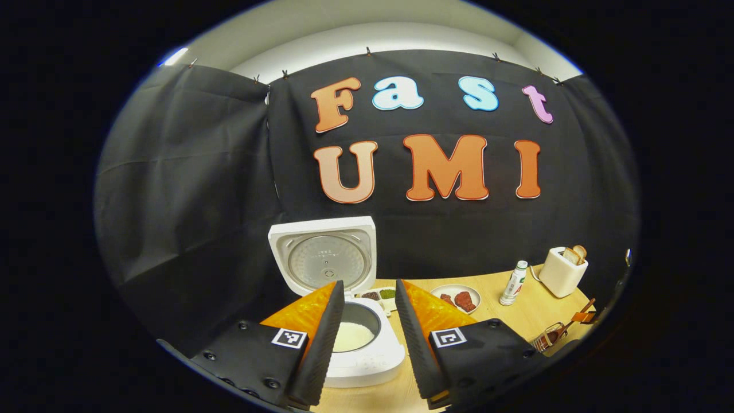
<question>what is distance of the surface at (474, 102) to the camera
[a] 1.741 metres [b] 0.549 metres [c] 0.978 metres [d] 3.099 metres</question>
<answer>[b]</answer>
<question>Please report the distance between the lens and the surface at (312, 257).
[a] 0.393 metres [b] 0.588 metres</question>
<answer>[a]</answer>
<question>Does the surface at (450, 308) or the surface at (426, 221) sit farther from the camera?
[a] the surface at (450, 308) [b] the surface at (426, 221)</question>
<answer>[b]</answer>
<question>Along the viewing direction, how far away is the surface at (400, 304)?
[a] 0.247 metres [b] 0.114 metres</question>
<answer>[b]</answer>
